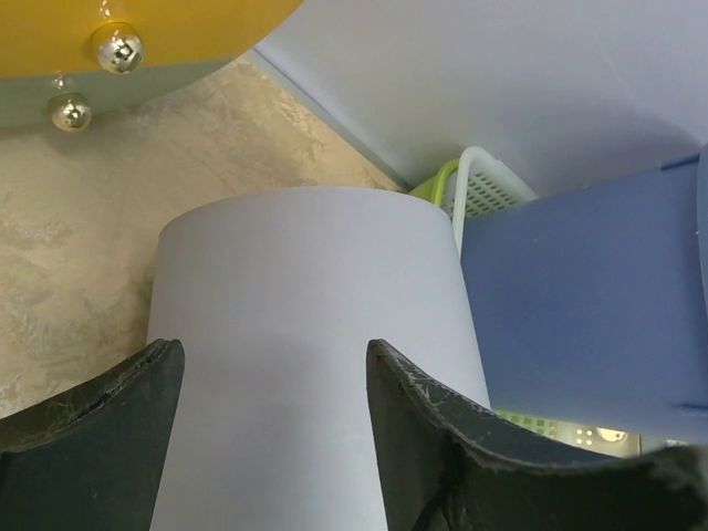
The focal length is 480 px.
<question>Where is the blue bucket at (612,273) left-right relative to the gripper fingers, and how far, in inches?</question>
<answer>Right 9.4in.</answer>
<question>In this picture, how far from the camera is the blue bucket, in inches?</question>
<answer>13.6in.</answer>
